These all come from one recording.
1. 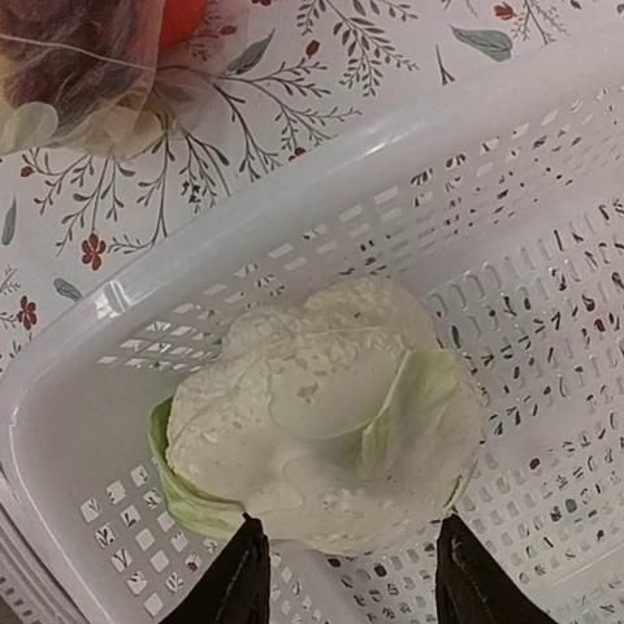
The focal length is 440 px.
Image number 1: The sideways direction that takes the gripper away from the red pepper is right.
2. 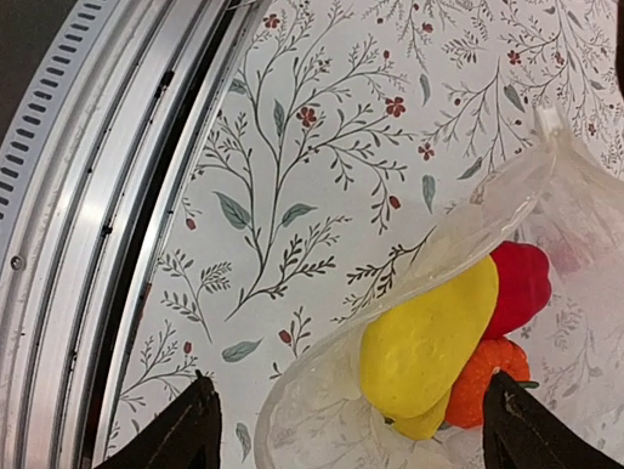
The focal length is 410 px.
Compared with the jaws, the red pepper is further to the right in the image.
